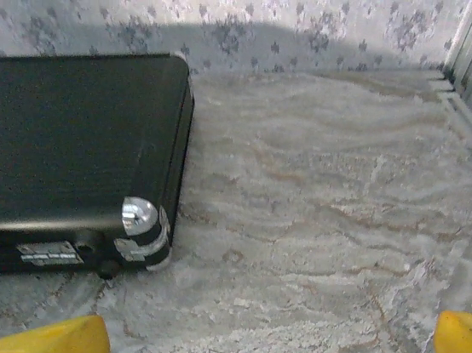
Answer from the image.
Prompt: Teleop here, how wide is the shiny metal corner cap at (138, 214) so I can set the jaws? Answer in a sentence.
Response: A grasp on the shiny metal corner cap at (138, 214) requires a jaw opening of about 2.0 cm.

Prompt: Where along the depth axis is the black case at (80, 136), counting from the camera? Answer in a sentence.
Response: In this image, the depth of the black case at (80, 136) is roughly 22.4 cm.

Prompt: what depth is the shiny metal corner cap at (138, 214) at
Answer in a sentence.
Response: In camera coordinates, the shiny metal corner cap at (138, 214) has a depth of 18.8 cm.

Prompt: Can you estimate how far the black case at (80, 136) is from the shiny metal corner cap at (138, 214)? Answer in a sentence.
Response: Between the shiny metal corner cap at (138, 214) and the black case at (80, 136), the distance is 8.4 cm.

